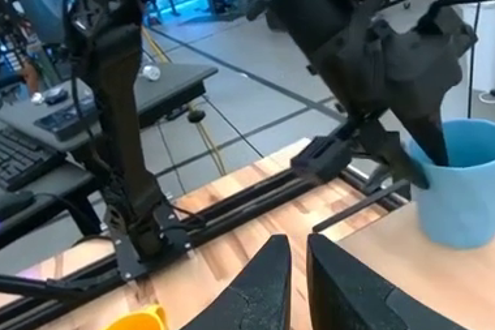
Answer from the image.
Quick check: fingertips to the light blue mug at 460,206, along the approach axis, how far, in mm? about 245 millimeters
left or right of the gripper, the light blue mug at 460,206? right
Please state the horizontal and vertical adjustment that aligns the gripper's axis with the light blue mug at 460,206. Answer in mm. right by 167 millimeters, then down by 100 millimeters
